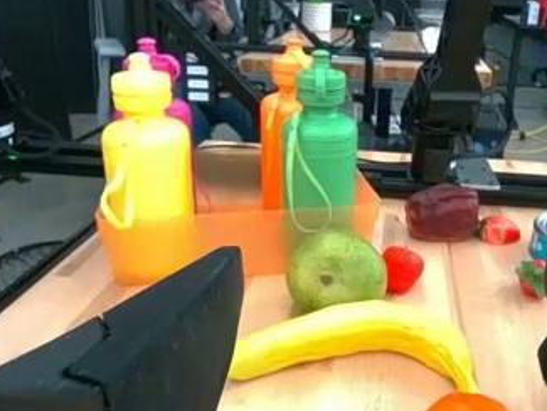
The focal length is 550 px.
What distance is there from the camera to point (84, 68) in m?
3.767

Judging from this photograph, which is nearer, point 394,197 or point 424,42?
point 394,197

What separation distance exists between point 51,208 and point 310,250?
264.2 cm

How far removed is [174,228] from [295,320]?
14.5cm

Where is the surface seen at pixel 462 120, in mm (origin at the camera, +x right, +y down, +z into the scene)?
(226, -102, 630)

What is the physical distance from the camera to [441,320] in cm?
39.1

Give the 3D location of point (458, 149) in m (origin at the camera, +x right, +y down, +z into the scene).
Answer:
(0.237, -0.072, 0.676)

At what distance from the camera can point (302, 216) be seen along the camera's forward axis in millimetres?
491

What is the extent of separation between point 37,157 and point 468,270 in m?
0.586

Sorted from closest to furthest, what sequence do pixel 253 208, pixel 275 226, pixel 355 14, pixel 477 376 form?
pixel 477 376, pixel 275 226, pixel 253 208, pixel 355 14

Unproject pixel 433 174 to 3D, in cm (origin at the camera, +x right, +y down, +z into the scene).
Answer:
(20.1, -3.9, 66.9)

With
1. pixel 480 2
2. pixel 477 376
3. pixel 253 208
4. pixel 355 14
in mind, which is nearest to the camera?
pixel 477 376

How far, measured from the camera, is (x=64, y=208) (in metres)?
2.838

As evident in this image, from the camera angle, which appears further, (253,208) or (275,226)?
(253,208)

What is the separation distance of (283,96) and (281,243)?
15.1cm

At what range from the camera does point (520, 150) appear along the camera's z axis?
318.3cm

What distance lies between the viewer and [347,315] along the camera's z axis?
0.399 m

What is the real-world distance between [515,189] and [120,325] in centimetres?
66.4

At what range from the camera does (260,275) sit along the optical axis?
1.710 feet

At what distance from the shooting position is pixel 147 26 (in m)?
0.659

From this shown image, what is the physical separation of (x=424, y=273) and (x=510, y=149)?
303.7 centimetres

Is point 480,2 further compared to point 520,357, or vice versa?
point 480,2

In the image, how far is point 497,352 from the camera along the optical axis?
15.94 inches
